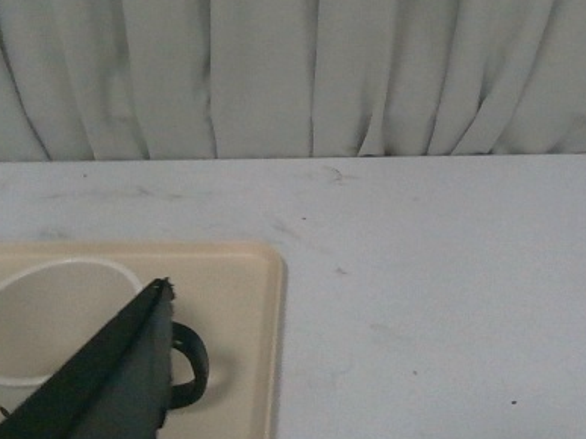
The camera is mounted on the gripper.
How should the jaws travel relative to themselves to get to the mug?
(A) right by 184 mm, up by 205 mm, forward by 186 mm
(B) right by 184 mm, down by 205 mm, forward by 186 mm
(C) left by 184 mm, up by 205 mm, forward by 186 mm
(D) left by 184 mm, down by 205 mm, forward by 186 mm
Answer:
(D)
